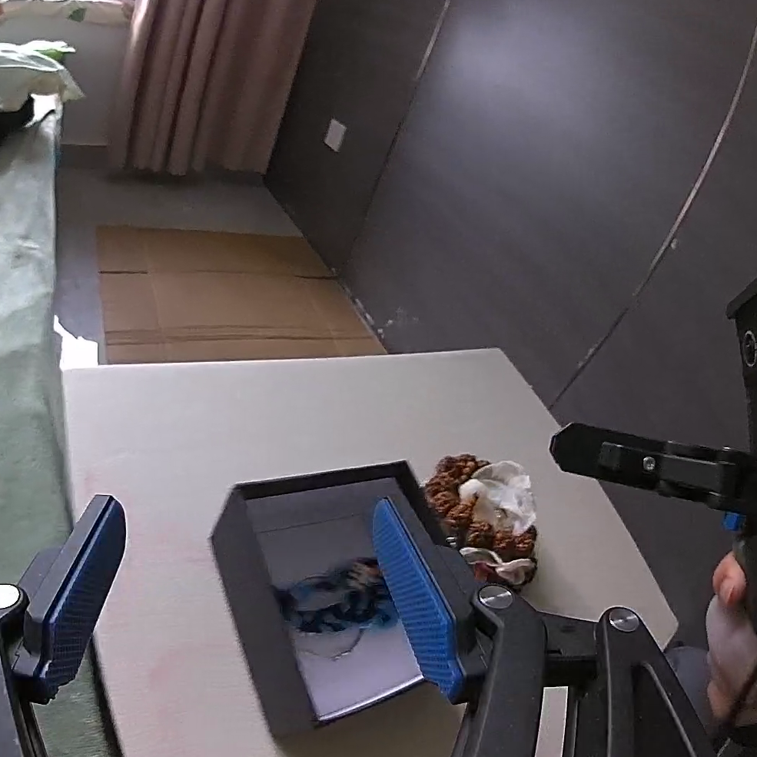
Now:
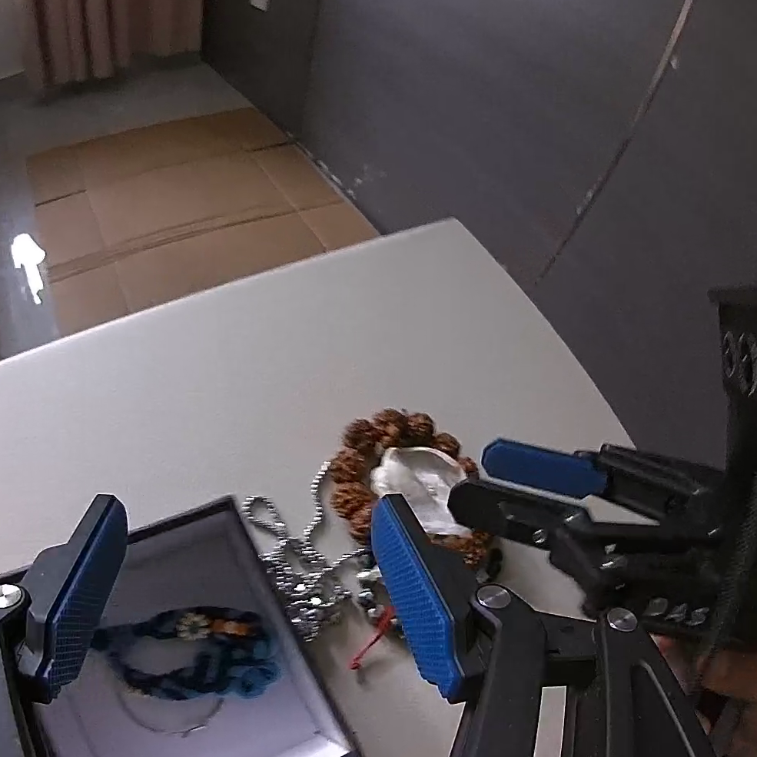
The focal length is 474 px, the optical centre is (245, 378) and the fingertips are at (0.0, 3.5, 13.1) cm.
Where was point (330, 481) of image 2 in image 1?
[431, 490]
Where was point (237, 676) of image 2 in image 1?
[381, 609]
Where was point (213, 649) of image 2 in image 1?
[361, 589]
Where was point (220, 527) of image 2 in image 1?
[391, 488]
